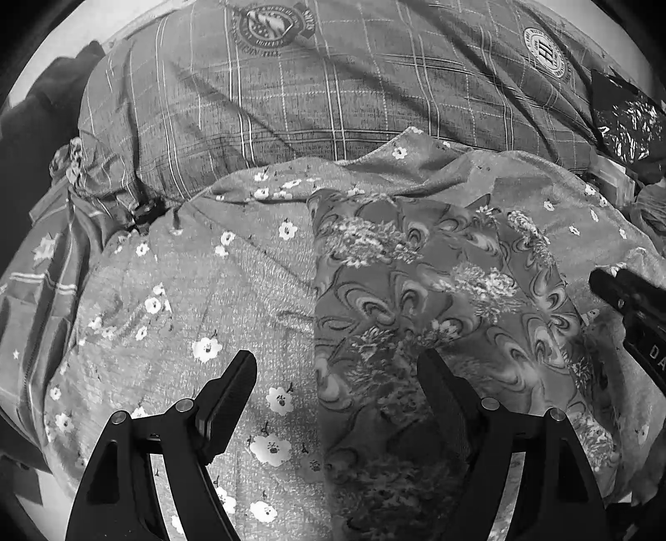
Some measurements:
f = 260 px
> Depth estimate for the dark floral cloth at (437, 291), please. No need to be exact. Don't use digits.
seventeen centimetres
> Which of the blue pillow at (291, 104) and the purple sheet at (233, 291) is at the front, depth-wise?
the purple sheet
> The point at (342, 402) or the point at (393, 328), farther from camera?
the point at (393, 328)
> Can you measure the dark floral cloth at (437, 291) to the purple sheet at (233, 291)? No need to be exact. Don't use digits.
eighteen centimetres
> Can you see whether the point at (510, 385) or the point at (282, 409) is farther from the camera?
the point at (282, 409)
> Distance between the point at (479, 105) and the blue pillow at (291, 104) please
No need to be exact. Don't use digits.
thirty-four centimetres
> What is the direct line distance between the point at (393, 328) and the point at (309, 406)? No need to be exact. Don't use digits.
eight centimetres
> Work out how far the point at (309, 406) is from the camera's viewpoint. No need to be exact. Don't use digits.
seventeen centimetres
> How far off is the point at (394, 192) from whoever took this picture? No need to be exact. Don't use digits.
thirty-two centimetres
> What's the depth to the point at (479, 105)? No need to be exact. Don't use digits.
thirty-three centimetres
